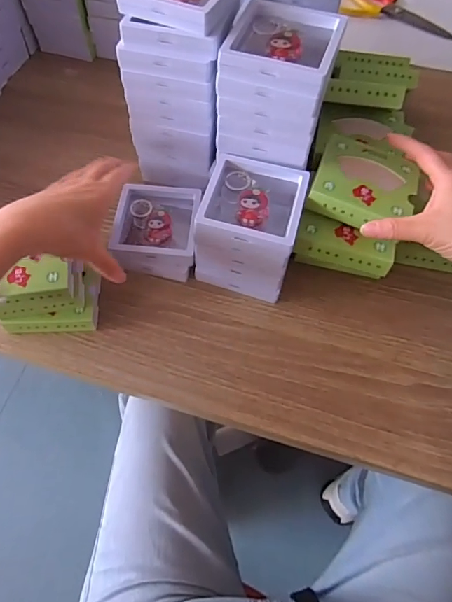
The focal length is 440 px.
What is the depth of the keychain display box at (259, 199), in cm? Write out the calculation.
Opposite edges: (201, 199), (299, 221)
Physical span ~ 9.4 cm
Apparent span = sqrt((299 - 201)**2 + (221 - 199)**2) = 100 px
Distance from the camera = focal length * physical span / apparent span = 440 * 9.4 / 100 = 41.4 cm
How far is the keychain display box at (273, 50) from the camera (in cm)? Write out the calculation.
Opposite edges: (227, 35), (334, 62)
Physical span ~ 9.5 cm
Apparent span = sqrt((334 - 227)**2 + (62 - 35)**2) = 110 px
Distance from the camera = focal length * physical span / apparent span = 440 * 9.5 / 110 = 38.0 cm
